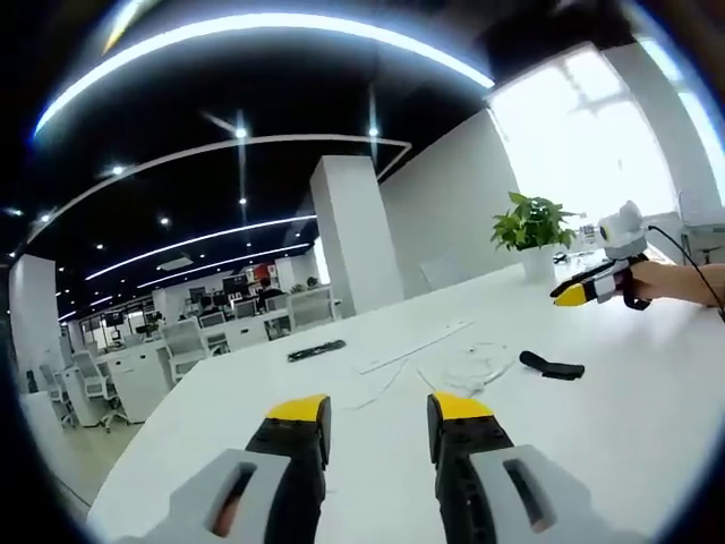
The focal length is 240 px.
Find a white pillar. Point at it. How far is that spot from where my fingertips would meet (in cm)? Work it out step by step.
Where the fingertips would meet: at (369, 376), depth ≈ 12.4 cm
White pillar: at (343, 184), depth ≈ 279.0 cm
Forward = object depth - fingertip depth = 279.0 - 12.4 = 266.6 cm
Right of the fingertips ≈ -37.2 cm
Down from the fingertips ≈ -129.7 cm
Straight-line distance = sqrt(forward^2 + right^2 + down^2) = sqrt(266.6^2 + (-37.2)^2 + (-129.7)^2) = 298.8 cm
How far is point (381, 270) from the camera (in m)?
2.91
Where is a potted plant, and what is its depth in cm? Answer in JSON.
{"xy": [532, 229], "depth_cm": 72.6}
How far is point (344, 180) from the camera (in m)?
2.80
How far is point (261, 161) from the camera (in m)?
2.73
